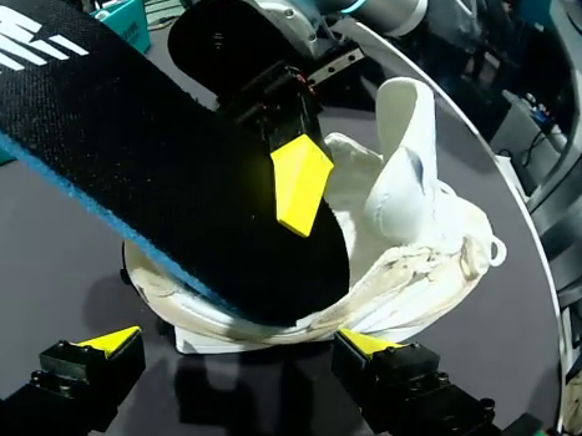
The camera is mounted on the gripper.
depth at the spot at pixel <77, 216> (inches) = 8.3
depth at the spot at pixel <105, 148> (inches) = 2.2
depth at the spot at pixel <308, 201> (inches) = 4.5
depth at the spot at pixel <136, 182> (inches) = 2.5
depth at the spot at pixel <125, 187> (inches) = 2.3
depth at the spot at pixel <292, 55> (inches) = 5.8
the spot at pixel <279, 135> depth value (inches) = 4.8
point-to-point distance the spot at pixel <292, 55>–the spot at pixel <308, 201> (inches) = 4.0
